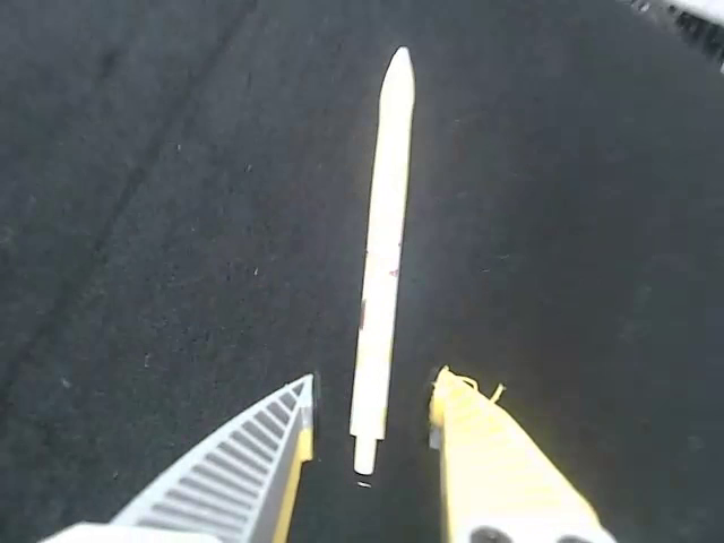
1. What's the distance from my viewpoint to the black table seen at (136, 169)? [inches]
6.1 inches
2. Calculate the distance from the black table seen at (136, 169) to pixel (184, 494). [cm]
10.3 centimetres
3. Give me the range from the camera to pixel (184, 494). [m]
0.085 metres
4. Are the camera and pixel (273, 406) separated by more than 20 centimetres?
no
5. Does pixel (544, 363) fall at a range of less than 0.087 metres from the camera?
no
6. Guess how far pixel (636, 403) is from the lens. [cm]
19.5 centimetres
